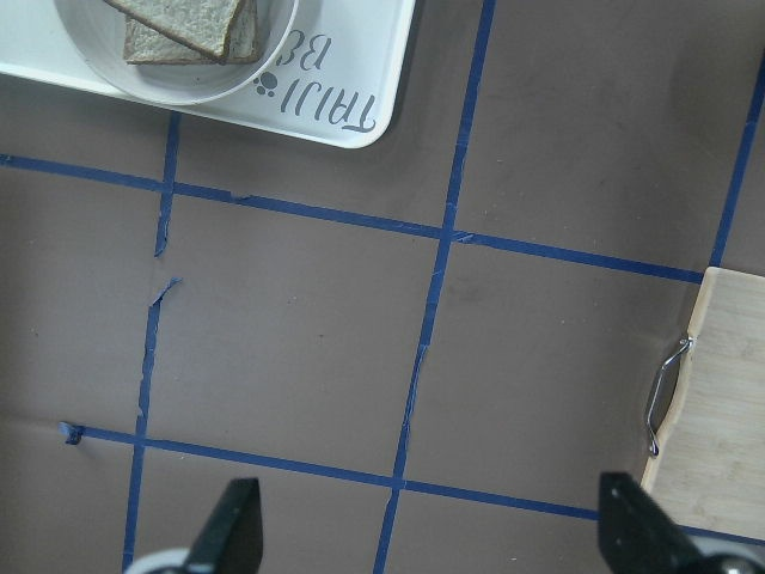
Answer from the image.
[request] how far left or right do the fingers have to go to be in line with the bread at (147, 47)
Report lengths in m.
[reply] 0.203 to the left
[request] How far does the bread at (147, 47) lie from the point of view of this shot (m)?
[reply] 0.442
